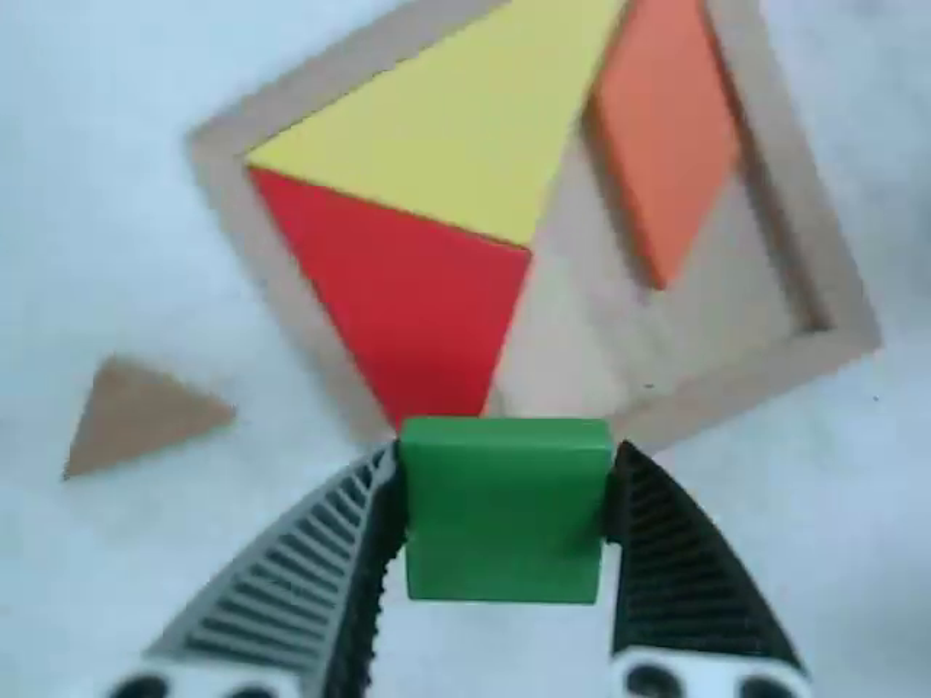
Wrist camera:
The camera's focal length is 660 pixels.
In the real world, how wide is the green square in cm? Just the number. Answer: 3.6
Which sits closer to the camera, the green square or the tray, in this frame? Answer: green square
